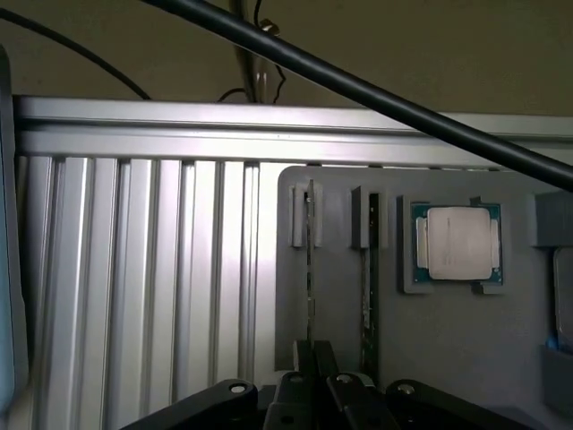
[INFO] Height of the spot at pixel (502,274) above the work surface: 2.0 centimeters
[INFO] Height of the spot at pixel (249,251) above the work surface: 0.0 centimeters
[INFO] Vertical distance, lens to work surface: 22.0 centimeters
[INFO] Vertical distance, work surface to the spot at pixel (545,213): 1.8 centimeters
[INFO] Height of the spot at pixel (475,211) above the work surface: 2.3 centimeters
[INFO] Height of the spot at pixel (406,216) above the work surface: 1.9 centimeters
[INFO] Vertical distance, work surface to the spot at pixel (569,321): 2.5 centimeters
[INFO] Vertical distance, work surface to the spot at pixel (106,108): 0.0 centimeters
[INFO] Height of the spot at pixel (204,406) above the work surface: 12.6 centimeters
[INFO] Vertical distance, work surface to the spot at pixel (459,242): 2.3 centimeters
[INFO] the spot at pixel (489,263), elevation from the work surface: 2.3 centimeters
